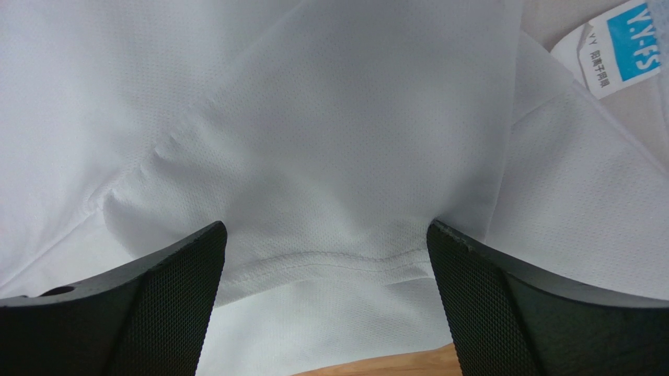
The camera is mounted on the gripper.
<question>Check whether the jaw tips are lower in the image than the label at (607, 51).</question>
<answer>yep</answer>
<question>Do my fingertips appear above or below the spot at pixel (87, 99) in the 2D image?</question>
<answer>below</answer>
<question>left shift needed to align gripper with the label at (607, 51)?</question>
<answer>nope</answer>
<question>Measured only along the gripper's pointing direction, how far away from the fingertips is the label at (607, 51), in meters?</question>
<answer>0.019 meters</answer>
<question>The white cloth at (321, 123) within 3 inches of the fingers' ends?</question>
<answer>yep</answer>
